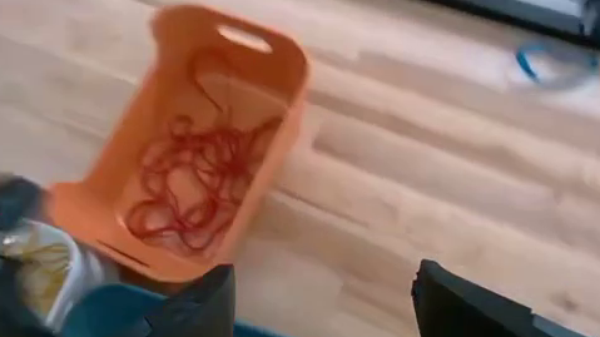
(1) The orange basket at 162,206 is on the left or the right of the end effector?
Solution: left
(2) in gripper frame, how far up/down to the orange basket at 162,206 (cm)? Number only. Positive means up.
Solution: -7.0
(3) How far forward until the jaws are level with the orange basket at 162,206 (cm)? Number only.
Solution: 25.1
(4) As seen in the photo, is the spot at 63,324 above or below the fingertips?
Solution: below
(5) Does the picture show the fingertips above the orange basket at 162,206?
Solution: no
